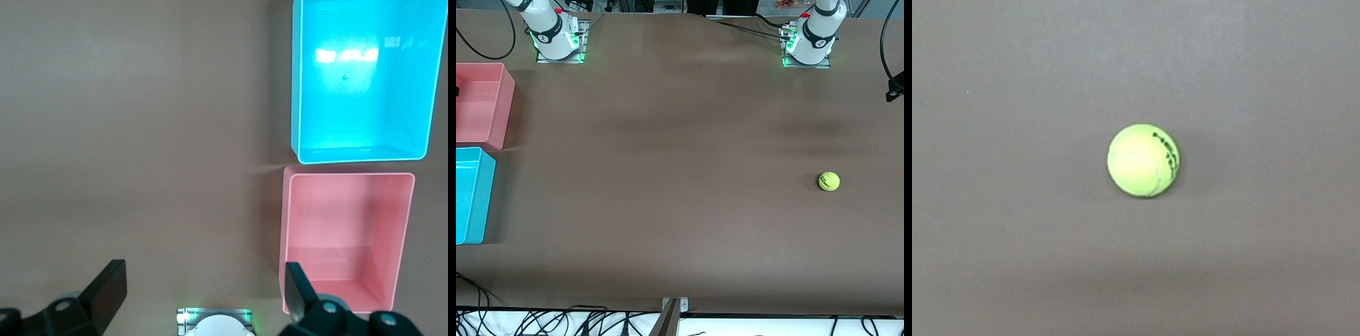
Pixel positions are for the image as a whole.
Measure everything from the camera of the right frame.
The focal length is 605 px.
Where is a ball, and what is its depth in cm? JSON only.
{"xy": [1143, 162], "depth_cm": 53.4}
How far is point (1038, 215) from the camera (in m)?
0.597
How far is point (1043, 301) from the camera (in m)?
0.616
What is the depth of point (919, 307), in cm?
61.7
